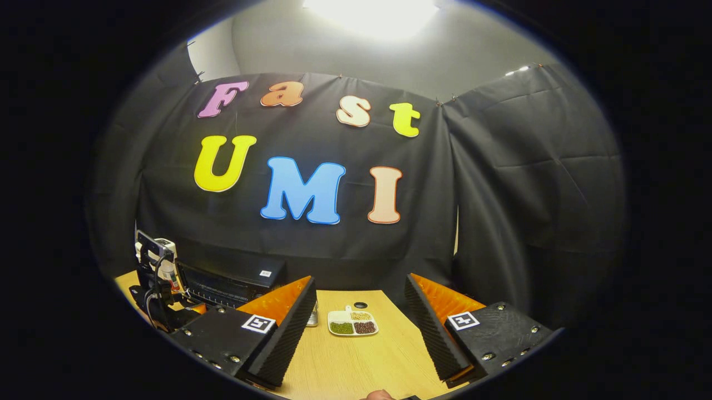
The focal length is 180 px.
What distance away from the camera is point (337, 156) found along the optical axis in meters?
0.734

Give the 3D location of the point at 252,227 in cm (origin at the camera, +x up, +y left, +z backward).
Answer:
(-10.9, 42.2, -62.3)

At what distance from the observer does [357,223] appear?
719mm

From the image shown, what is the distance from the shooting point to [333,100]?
2.533ft

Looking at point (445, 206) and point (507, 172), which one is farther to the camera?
point (445, 206)

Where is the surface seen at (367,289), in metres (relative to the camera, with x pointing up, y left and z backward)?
(-0.420, -0.047, -0.689)

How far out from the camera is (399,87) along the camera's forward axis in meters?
0.932

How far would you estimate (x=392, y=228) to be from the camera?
29.54 inches

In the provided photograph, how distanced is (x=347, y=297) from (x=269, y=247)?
37.9cm

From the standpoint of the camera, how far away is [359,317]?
44.9 centimetres

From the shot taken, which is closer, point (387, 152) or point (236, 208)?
point (236, 208)

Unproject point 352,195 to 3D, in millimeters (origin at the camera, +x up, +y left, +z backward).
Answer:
(37, 17, -728)

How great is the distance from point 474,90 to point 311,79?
1.004 meters

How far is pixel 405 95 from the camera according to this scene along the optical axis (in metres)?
0.902

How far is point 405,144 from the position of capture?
0.826m

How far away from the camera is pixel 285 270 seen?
1.834ft

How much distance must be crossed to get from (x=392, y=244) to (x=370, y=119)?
694 mm

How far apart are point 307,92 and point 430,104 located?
2.542 feet

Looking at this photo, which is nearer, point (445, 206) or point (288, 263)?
point (288, 263)

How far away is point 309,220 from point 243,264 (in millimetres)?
321

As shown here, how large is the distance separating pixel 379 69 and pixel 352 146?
87.8cm
